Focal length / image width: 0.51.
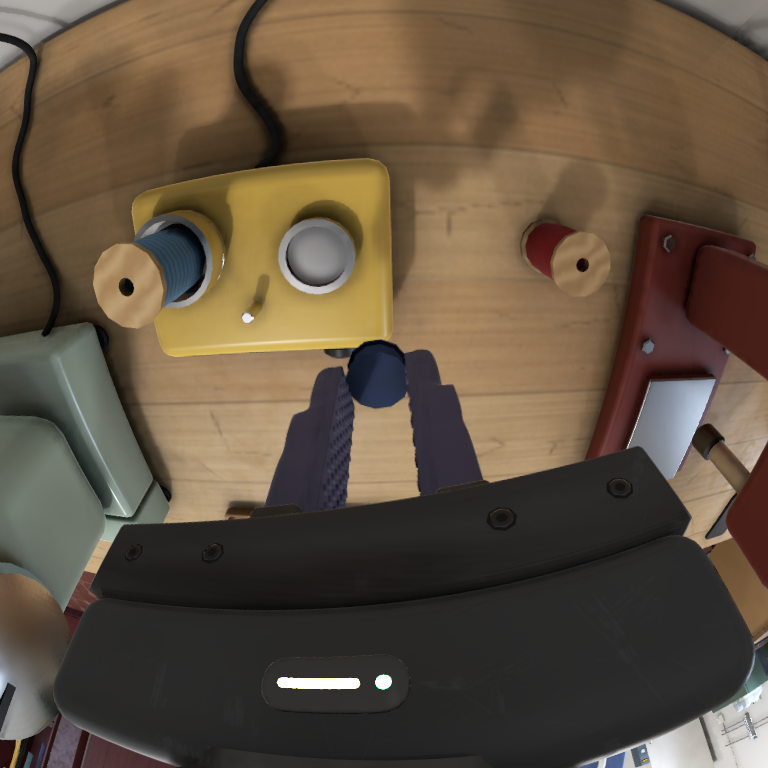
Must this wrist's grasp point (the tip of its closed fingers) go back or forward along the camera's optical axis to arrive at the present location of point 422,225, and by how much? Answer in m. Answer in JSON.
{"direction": "forward", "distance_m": 0.068}

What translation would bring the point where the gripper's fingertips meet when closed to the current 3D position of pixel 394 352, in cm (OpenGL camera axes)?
(0.6, 1.1, 0.0)

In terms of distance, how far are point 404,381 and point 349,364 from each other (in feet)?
0.08

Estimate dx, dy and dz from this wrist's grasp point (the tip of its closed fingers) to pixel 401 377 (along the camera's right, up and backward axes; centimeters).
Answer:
(0.9, 0.1, 0.4)

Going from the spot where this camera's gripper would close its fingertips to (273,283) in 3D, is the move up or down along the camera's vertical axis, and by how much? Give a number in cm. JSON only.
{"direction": "up", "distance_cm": 4.9}

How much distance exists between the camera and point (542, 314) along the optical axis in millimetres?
250

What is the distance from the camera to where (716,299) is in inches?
7.22

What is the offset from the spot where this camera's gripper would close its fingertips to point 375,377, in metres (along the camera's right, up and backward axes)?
(-0.001, 0.001, 0.004)

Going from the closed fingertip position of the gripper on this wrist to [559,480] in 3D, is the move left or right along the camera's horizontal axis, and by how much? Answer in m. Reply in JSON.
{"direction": "right", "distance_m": 0.032}

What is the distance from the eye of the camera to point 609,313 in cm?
24.9

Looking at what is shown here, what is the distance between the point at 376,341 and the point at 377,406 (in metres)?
0.03

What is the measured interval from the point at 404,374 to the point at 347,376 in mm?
22

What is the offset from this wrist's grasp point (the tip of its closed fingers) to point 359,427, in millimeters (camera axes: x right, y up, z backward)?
(-16, -34, -142)

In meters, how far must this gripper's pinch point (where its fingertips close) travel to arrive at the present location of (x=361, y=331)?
0.06

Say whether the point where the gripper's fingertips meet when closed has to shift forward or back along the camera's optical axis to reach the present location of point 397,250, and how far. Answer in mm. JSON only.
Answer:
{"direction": "forward", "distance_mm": 76}

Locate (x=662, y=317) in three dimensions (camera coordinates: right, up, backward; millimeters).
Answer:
(197, 47, -226)

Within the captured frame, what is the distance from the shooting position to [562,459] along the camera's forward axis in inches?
12.49

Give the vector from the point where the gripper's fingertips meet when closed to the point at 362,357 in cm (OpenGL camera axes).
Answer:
(-0.6, 0.9, 0.8)

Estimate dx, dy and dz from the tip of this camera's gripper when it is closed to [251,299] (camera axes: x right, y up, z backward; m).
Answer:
(-0.066, 0.042, -0.038)

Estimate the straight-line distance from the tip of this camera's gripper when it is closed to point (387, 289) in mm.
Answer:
62
